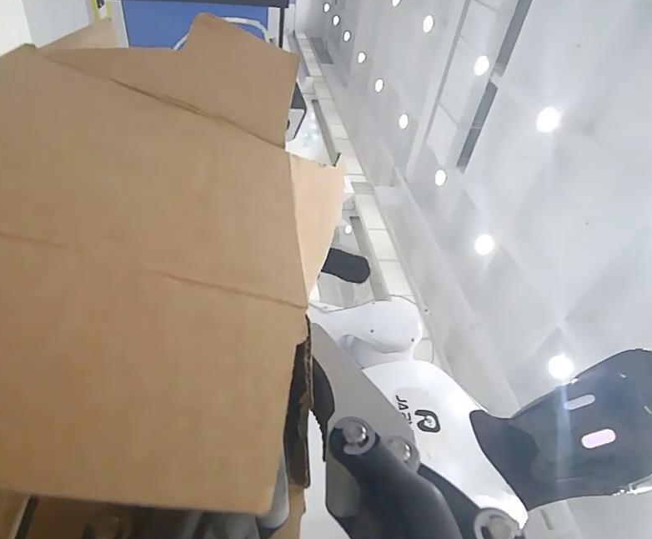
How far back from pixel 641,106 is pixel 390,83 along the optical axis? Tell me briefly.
Just about 2.89m.
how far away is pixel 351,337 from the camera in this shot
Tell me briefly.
0.65m from the camera.
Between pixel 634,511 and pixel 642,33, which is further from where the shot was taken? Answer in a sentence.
My answer is pixel 642,33.
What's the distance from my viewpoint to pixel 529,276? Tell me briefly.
Estimated at 4.80m.
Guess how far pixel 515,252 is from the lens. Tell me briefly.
Around 5.02m.
